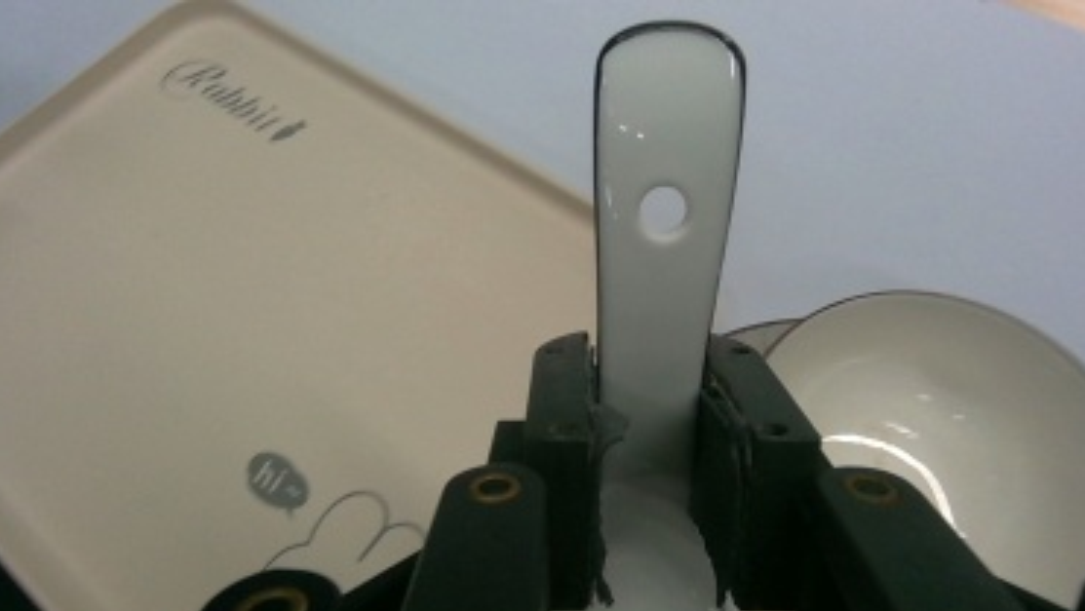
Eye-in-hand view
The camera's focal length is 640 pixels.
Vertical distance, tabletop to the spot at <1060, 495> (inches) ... 2.1
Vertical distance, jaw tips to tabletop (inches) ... 6.1
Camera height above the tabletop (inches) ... 10.3
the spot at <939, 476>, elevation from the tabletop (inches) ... 1.2
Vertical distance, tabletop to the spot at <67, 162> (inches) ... 0.0
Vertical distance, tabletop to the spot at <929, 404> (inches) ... 1.6
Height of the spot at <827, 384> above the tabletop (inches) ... 1.6
